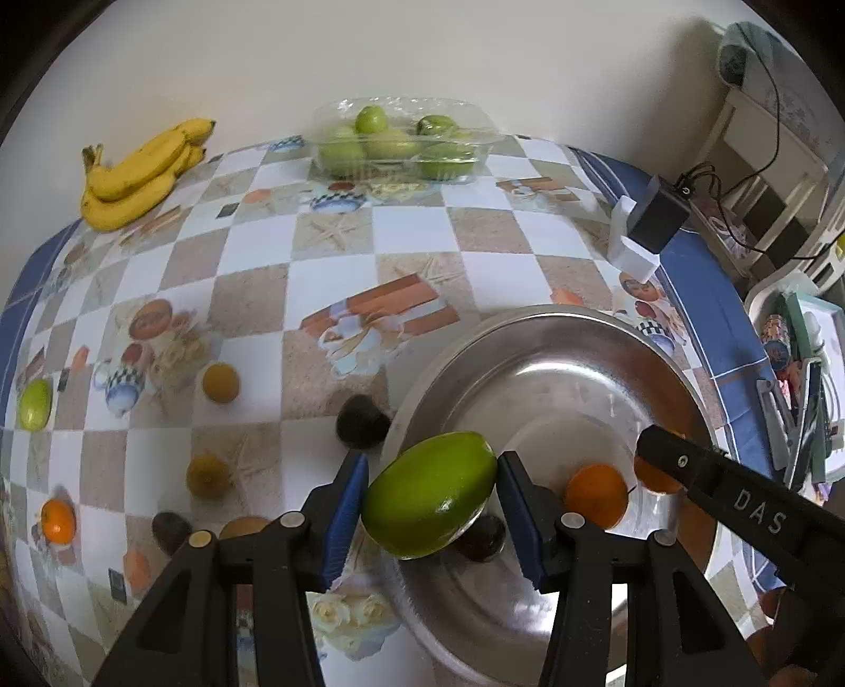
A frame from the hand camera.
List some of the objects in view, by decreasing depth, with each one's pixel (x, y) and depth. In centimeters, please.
- green lime: [429, 124], 28.9 cm
- green lime: [371, 119], 27.8 cm
- clear plastic container: [394, 138], 22.5 cm
- metal bowl: [566, 389], 20.2 cm
- black power adapter: [663, 209], 20.0 cm
- orange fruit: [221, 384], 16.3 cm
- orange fruit: [245, 525], 14.9 cm
- orange fruit: [598, 492], 14.2 cm
- orange fruit: [208, 476], 13.8 cm
- orange fruit: [655, 480], 13.0 cm

